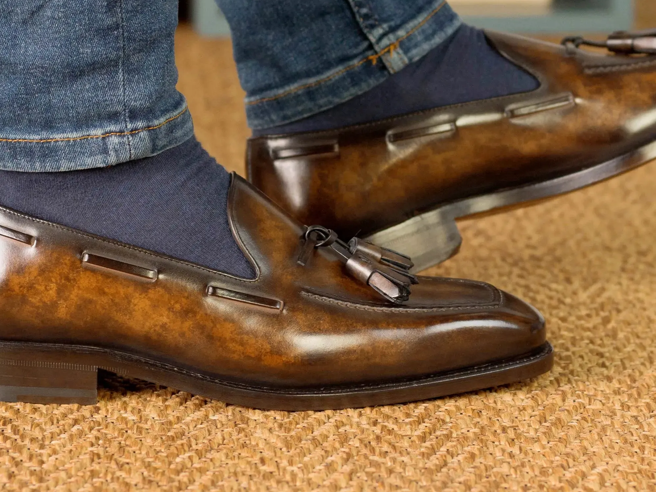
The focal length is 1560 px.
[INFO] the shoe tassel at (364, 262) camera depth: 69.8 cm.
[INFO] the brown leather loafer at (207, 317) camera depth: 69.1 cm.
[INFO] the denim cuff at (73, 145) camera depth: 68.1 cm.
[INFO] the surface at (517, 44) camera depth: 84.1 cm.
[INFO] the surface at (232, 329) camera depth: 69.0 cm.
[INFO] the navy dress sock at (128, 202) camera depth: 69.8 cm.
